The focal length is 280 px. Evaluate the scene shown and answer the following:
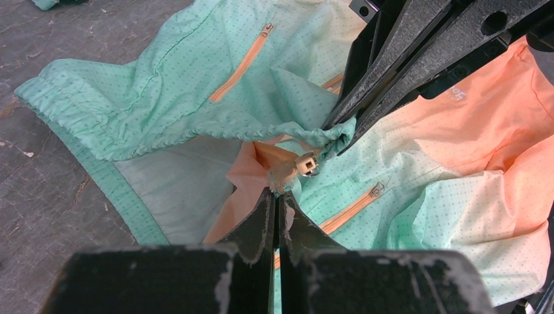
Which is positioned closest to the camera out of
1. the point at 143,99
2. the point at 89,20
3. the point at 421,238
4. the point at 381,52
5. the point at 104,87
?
the point at 381,52

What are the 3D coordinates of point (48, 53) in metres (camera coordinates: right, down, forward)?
(-0.240, -0.107, 0.288)

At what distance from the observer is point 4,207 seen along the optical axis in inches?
9.34

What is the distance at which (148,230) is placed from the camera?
0.832 ft

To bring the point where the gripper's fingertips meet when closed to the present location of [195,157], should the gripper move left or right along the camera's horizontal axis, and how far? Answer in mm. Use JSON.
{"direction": "left", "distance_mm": 84}

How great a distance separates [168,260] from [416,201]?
30.2cm

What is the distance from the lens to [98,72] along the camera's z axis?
231mm

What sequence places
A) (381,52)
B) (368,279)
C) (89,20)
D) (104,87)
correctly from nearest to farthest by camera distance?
(368,279)
(381,52)
(104,87)
(89,20)

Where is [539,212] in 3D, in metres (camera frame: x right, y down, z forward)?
(0.294, 0.062, 0.319)

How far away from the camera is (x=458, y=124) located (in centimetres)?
36.6

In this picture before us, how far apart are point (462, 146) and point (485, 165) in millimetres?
47

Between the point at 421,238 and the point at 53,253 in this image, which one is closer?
the point at 53,253

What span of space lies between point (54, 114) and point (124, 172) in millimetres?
79

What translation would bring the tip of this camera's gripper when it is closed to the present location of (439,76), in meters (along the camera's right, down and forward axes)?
(0.092, -0.065, 0.011)

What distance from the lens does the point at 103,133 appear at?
0.692 feet

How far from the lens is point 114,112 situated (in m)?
0.226

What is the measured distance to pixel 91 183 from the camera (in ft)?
0.843

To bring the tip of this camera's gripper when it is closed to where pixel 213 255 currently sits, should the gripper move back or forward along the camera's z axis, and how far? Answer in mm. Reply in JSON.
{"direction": "back", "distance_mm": 116}

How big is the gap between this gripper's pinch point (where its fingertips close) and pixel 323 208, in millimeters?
150

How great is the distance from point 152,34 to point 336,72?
21.8cm

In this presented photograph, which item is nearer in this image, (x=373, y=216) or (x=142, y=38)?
(x=373, y=216)

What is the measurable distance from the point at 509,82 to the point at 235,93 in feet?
1.304

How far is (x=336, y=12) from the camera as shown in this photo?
0.357 m

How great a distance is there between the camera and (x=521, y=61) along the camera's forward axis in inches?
16.92

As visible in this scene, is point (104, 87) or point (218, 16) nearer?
point (104, 87)

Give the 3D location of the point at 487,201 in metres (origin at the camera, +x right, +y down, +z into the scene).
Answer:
(0.227, 0.048, 0.309)

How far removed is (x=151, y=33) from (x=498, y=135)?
1.460 ft
